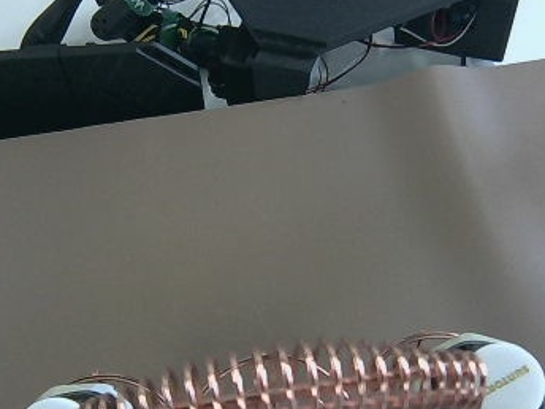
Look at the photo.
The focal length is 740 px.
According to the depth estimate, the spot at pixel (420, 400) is 17.3 cm from the camera.
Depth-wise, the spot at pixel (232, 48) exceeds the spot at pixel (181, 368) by 21.4 cm.
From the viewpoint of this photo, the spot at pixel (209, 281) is 52.8 cm away.
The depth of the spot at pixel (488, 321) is 51.0 cm.
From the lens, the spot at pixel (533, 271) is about 53.0 cm away.
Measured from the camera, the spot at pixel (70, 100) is 64.5 cm away.
